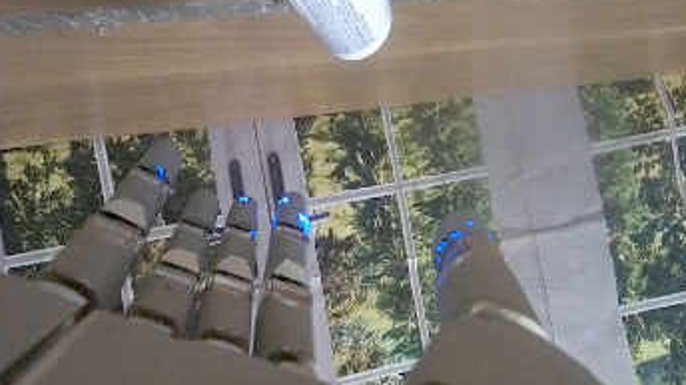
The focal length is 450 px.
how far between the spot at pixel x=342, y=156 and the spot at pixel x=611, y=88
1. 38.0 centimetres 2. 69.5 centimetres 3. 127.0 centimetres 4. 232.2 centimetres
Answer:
1
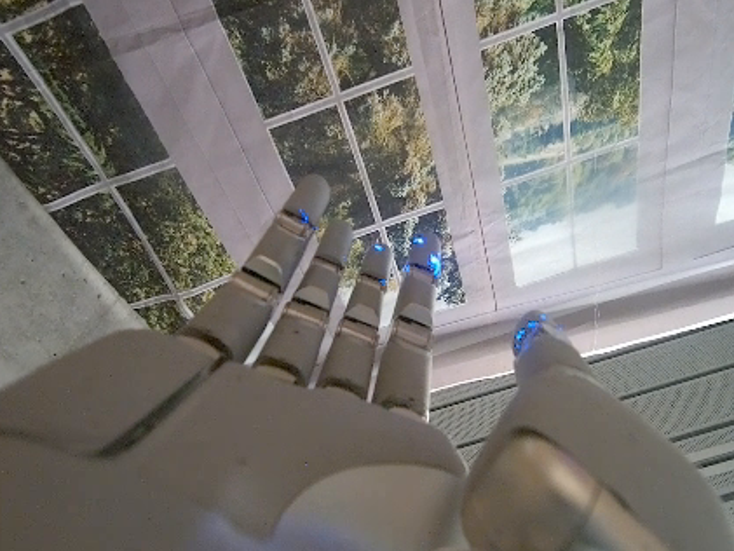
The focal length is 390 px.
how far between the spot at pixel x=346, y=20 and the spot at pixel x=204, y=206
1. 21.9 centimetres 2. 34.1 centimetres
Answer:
2
